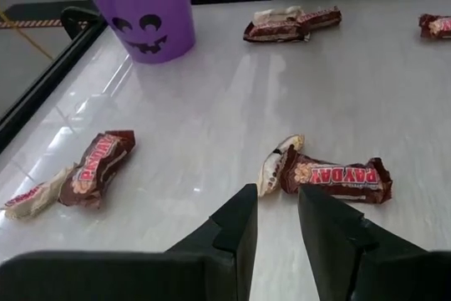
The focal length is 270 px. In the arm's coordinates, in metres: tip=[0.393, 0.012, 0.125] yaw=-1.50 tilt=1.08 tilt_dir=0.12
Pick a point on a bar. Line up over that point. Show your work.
Bar: at (339, 177)
Spot straight below the gripper: (283, 291)
Error right in the image ≈ 0.055 m
Error up in the image ≈ 0.082 m
Image right, in the arm's axes = (cos(yaw), sin(yaw)) = (cos(-1.50), sin(-1.50)) = (0.071, -0.997)
Image up, in the arm's axes = (-sin(yaw), cos(yaw)) = (0.997, 0.071)
Move = error right * image right + error up * image up = 0.055 * (0.071, -0.997) + 0.082 * (0.997, 0.071) = (0.086, -0.049) m
New position = tip + move = (0.393, 0.012) + (0.086, -0.049) = (0.479, -0.037) m
Length of the move = sqrt(0.086^2 + (-0.049)^2) = 0.099 m
Lined up before moving (within 0.02 m)? 0.099 >= 0.02, so no
